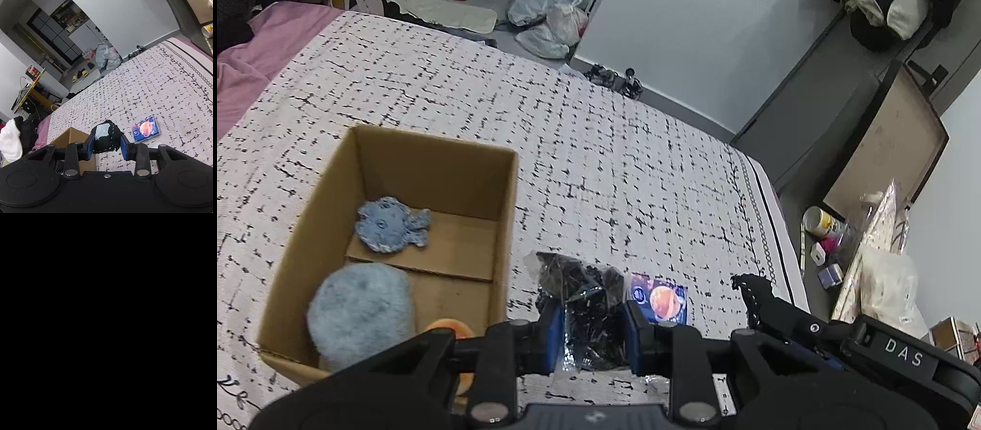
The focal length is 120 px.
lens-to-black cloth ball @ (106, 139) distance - 122 mm
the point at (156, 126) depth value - 286 mm
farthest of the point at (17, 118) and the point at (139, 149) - the point at (17, 118)
